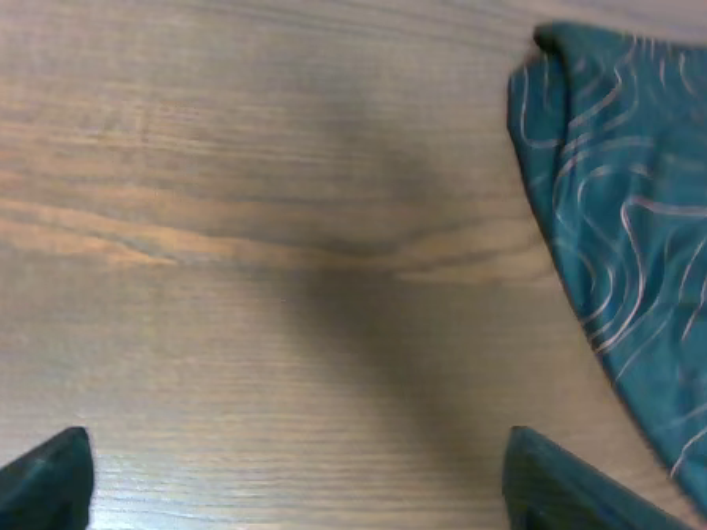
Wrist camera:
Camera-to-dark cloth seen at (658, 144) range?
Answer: About 33.1 cm
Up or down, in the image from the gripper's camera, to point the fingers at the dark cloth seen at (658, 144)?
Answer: Up
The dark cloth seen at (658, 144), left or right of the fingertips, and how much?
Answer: Right by 23.6 cm
